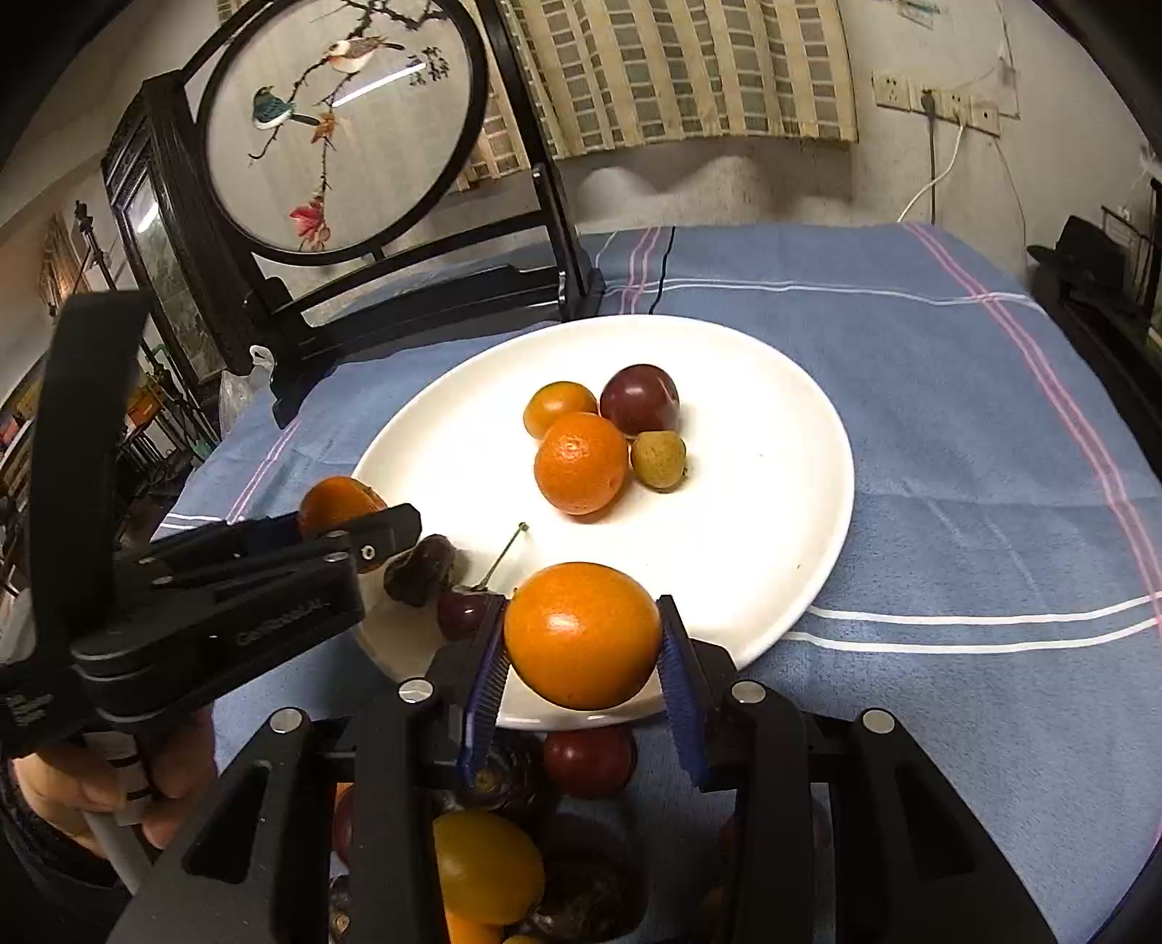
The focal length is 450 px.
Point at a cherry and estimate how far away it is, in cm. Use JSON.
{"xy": [465, 611], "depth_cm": 16.1}
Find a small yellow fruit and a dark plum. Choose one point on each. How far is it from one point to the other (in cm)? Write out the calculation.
Small yellow fruit: pixel (658, 460), depth: about 19.9 cm
Dark plum: pixel (641, 400), depth: about 21.3 cm
Difference in the image plane: about 3.1 cm
Depth difference = 21.3 - 19.9 = 1.4 cm
Straight-line distance = sqrt(difference in the image plane^2 + depth difference^2) = sqrt(3.1^2 + 1.4^2) = 3.4 cm
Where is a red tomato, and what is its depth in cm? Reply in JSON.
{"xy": [589, 759], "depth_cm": 12.3}
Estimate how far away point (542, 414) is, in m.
0.233
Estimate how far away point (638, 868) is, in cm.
11.0
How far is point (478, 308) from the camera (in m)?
0.363
